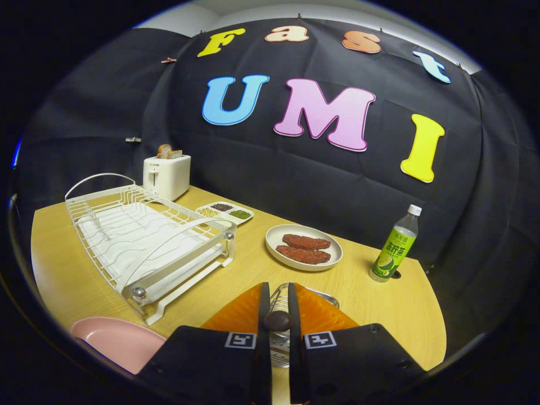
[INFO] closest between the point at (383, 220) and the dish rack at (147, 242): The dish rack at (147, 242).
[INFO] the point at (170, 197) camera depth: 55.9cm.
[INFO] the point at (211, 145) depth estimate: 75.1cm.
